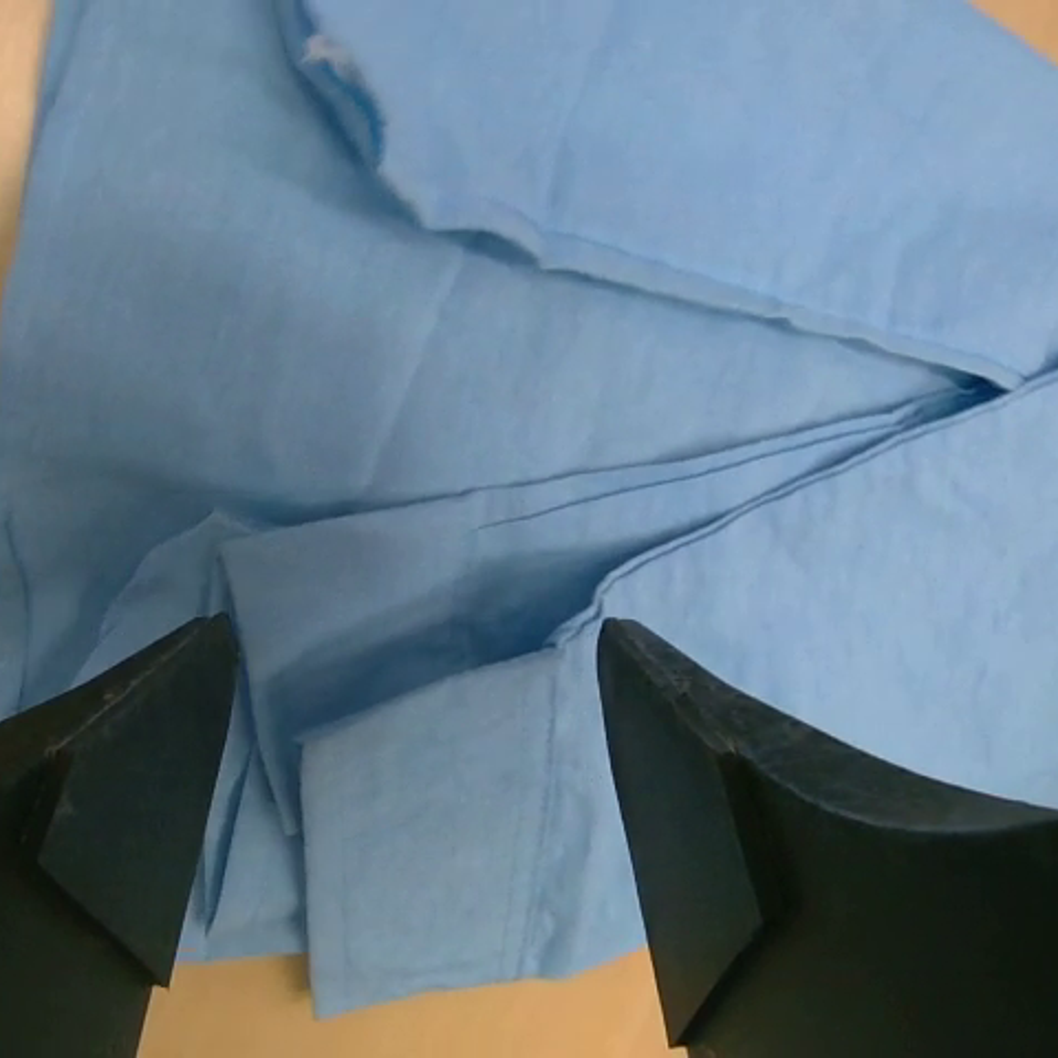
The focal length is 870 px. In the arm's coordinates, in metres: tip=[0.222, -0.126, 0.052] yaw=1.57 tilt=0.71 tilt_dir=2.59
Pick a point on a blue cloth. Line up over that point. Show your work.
Blue cloth: at (446, 331)
Going straight down, the gripper lands at: (358, 581)
Gap right in the picture ≈ 0.022 m
Gap up in the picture ≈ 0.049 m
Picture right, in the arm's axes = (cos(yaw), sin(yaw)) = (cos(1.57), sin(1.57)) = (0.001, 1.000)
Picture up, in the arm's axes = (-sin(yaw), cos(yaw)) = (-1.000, 0.001)
Move = gap right × picture right + gap up × picture up = 0.022 × (0.001, 1.000) + 0.049 × (-1.000, 0.001) = (-0.049, 0.022) m
Target = tip + move = (0.222, -0.126) + (-0.049, 0.022) = (0.173, -0.104) m
Length of the move = √((-0.049)² + 0.022²) = 0.054 m
Lined up before moving (within 0.02 m)? 0.054 ≥ 0.02, so no
